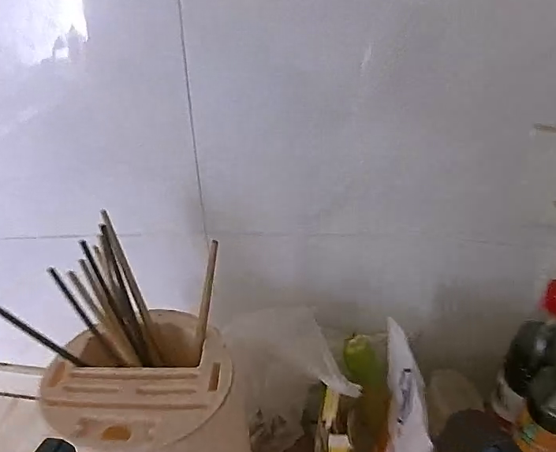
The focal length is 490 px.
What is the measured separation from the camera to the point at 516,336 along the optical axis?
0.38 metres

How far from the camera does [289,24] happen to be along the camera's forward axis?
1.055ft

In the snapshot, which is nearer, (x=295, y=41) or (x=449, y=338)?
(x=295, y=41)

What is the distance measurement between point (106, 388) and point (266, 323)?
5.67 inches

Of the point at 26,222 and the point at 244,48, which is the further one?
the point at 26,222

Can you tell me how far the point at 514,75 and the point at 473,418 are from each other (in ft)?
0.88

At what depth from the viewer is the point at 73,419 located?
10.77 inches

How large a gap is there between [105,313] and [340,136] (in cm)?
21.4

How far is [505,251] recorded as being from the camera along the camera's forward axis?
38.4cm

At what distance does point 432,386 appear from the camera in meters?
0.41

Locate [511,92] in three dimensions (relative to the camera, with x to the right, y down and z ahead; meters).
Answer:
(0.169, -0.104, 0.323)

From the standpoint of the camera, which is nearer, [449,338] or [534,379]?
[534,379]

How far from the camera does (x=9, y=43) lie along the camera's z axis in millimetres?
334

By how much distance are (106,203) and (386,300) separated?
25.8 cm

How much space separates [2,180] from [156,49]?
0.19 m

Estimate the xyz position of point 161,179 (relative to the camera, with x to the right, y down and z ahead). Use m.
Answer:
(-0.094, -0.039, 0.386)

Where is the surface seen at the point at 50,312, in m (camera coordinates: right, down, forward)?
(-0.238, 0.083, 0.463)

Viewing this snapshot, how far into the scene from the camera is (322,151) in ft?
1.20

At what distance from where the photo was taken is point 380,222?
15.21 inches

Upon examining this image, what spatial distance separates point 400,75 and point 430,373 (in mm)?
288

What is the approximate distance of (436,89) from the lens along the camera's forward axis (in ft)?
1.09
